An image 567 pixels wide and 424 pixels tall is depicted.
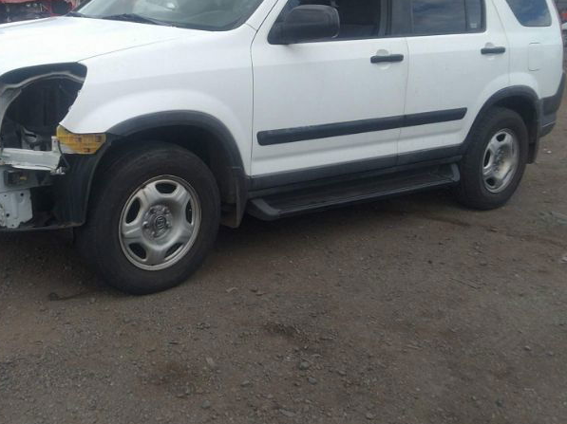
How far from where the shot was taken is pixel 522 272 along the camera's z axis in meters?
4.98

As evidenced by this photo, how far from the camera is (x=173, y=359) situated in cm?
357

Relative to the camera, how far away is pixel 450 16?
17.9 ft

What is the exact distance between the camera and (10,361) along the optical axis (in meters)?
3.43

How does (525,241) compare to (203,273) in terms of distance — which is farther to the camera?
(525,241)

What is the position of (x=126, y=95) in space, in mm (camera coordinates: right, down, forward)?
(-758, -566, 3794)

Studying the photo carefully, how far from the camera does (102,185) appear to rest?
3845 mm

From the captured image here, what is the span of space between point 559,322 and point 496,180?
2.06 meters

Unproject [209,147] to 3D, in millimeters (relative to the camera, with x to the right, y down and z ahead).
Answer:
(-399, -348, 4267)

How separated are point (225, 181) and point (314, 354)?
1.12 metres

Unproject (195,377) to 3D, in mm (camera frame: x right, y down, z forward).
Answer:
(-382, 714, 3445)

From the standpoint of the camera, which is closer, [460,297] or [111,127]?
[111,127]

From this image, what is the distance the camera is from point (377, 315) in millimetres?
4207

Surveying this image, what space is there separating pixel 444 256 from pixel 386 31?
1.46m

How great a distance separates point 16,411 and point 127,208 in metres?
1.21

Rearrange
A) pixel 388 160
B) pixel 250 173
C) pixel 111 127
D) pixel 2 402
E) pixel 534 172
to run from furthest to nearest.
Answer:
pixel 534 172 > pixel 388 160 > pixel 250 173 > pixel 111 127 > pixel 2 402

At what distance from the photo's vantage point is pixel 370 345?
3.87 m

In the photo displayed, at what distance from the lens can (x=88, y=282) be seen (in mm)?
4296

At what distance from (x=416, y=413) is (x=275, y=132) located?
5.84ft

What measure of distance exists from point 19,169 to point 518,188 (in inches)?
176

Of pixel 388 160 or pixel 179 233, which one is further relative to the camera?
pixel 388 160

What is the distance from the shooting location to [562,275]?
4981 millimetres

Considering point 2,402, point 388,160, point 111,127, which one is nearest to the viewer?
point 2,402
